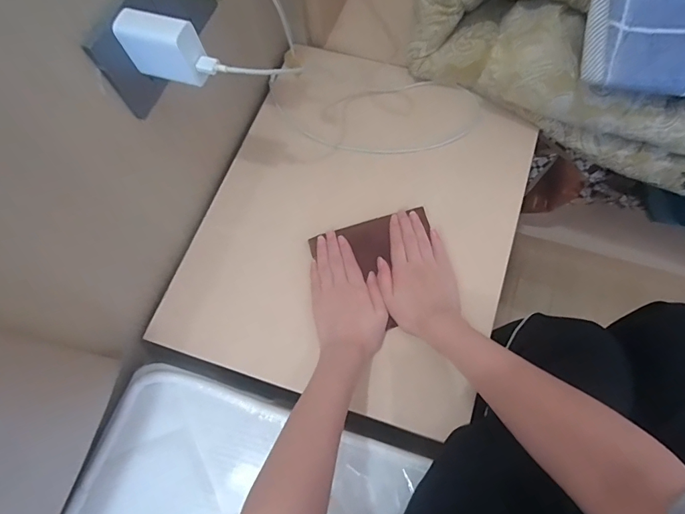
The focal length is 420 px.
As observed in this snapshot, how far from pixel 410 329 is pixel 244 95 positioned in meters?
0.389

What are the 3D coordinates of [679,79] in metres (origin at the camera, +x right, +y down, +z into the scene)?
(0.360, -0.189, 0.429)

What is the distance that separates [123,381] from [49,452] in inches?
3.80

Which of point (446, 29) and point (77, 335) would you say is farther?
point (446, 29)

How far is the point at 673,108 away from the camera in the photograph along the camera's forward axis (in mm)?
491

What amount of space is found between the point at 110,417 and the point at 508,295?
853 millimetres

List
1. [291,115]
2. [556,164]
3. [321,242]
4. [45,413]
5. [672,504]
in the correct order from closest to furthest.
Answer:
[672,504] → [45,413] → [321,242] → [291,115] → [556,164]

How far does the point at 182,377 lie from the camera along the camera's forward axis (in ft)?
1.641

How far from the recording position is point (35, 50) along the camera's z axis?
1.095ft

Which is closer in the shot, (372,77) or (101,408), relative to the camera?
(101,408)

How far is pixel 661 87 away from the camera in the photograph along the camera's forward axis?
43.3 cm

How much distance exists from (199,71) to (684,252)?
3.528 ft

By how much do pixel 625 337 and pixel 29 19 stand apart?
57.6cm

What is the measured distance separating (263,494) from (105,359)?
0.273m

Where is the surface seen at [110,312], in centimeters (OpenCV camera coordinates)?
(-24.8, 6.2, 46.9)

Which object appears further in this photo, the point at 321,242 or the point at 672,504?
the point at 321,242

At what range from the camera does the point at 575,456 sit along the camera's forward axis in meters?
0.273

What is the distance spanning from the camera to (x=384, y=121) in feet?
1.965

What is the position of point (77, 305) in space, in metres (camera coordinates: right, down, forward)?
(-0.259, 0.049, 0.431)

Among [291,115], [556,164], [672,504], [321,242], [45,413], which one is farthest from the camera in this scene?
[556,164]

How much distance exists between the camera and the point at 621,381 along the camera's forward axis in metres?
0.389

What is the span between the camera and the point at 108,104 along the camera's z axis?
0.402 meters

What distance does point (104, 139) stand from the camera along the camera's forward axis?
16.12 inches
